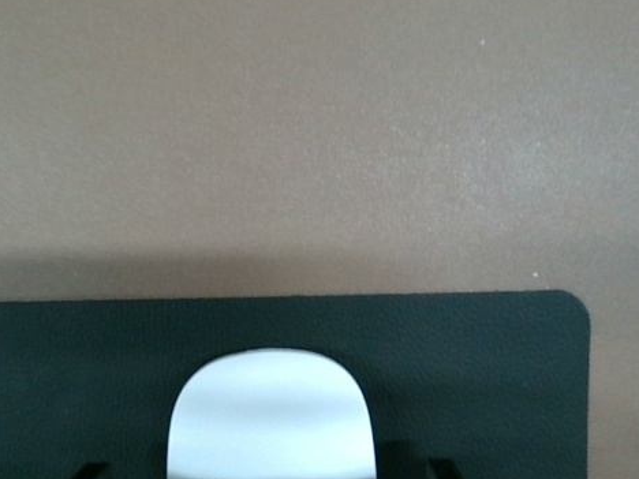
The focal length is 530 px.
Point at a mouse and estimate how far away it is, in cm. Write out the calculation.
Location: (275, 470)
Edge pixels: (167, 470), (376, 470)
Apparent size = 376 - 167 = 209 px
Physical size ≈ 5.8 cm
Distance = focal length * physical size / apparent size = 530 * 5.8 / 209 = 14.7 cm
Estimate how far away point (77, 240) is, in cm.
15.6
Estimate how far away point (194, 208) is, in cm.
15.6
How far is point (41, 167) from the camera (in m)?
0.15
